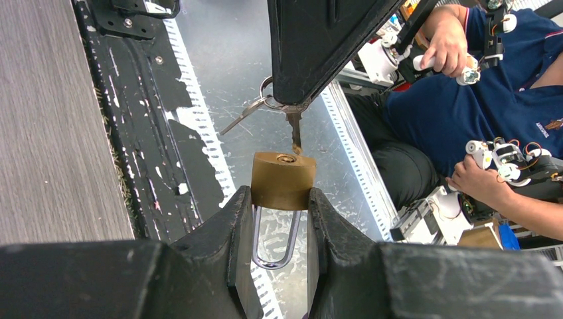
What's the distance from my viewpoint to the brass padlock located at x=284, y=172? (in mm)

132 mm.

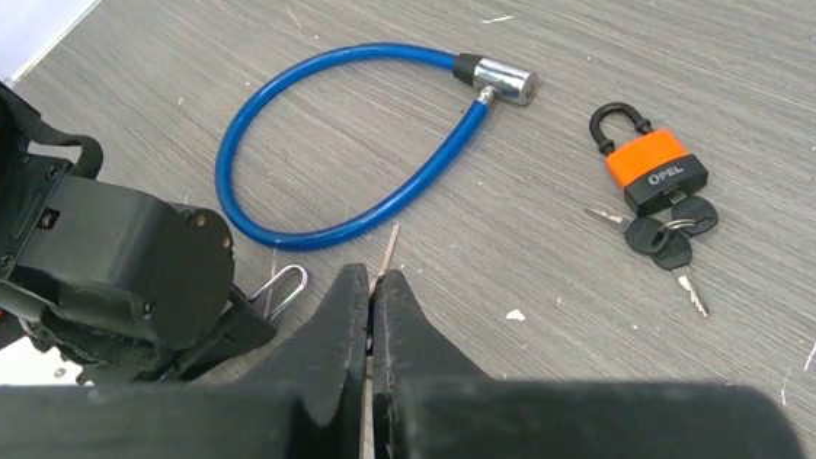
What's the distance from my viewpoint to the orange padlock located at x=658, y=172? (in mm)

369 mm.

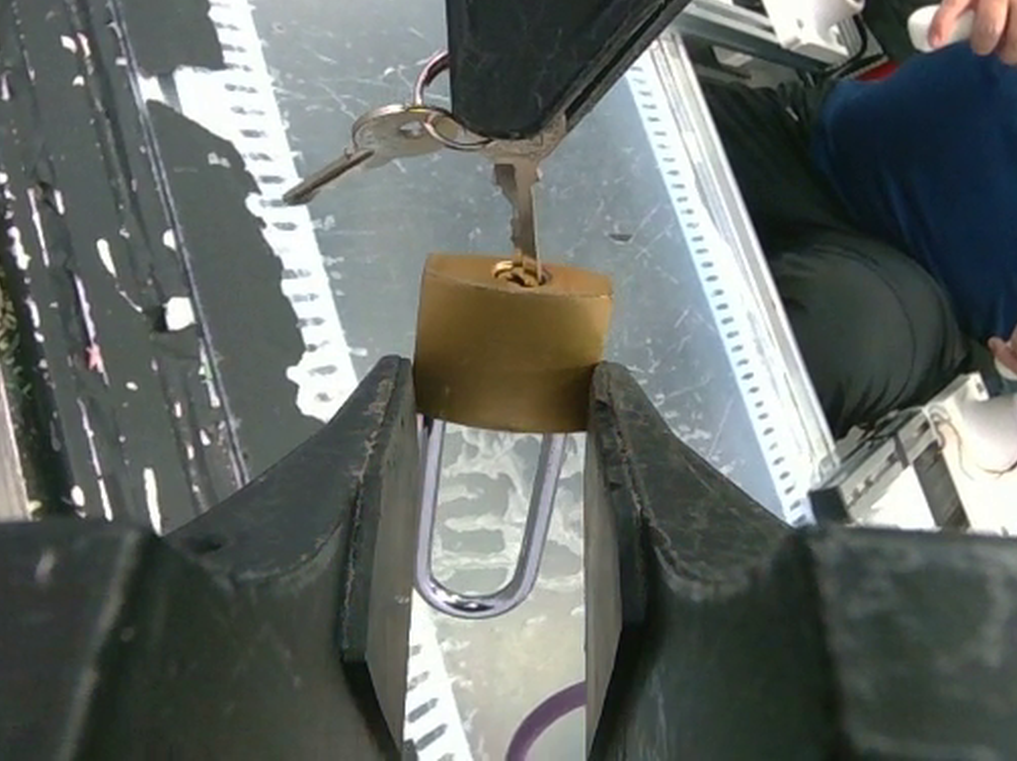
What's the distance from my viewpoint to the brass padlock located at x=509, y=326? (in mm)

134 mm.

